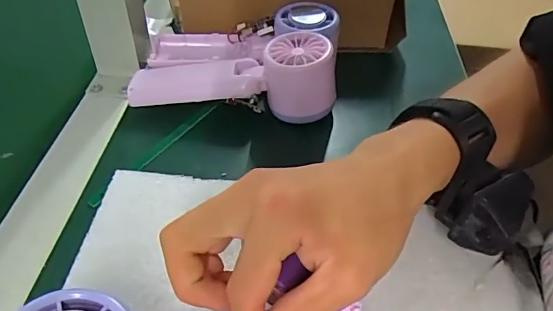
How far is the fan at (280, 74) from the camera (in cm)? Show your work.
Edge pixels: (128, 85), (336, 85)
Real size ≈ 16.8 cm
Size in the image = 336 − 128 = 208 px
Focal length ≈ 450 px
Depth = focal length × real size / size in the image = 450 × 16.8 / 208 = 36.3 cm
